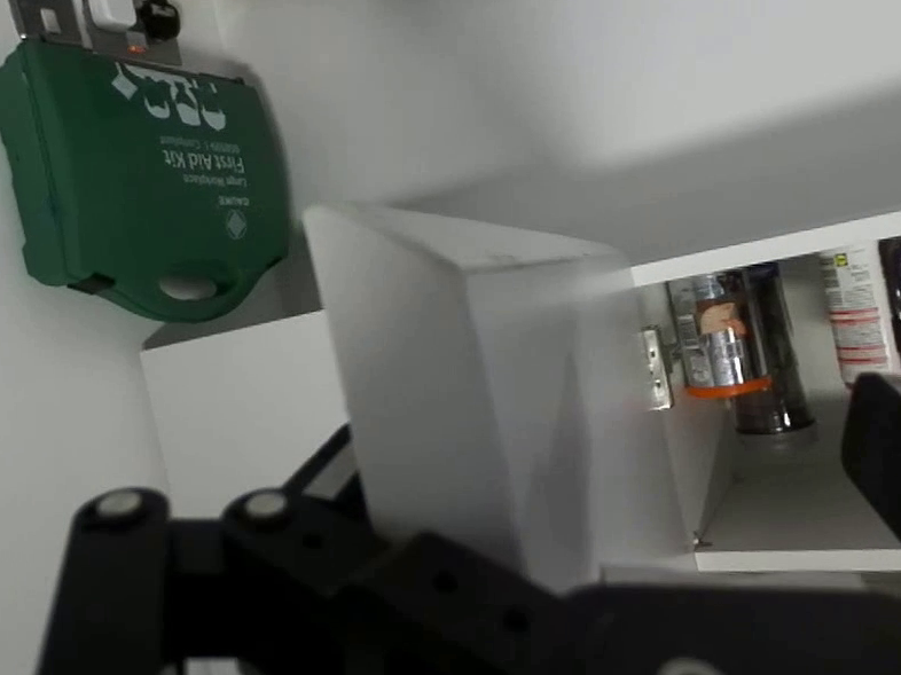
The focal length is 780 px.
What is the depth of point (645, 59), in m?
0.899
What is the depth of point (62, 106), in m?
0.825
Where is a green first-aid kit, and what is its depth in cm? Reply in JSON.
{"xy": [148, 181], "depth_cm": 90.0}
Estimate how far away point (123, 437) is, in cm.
93.2
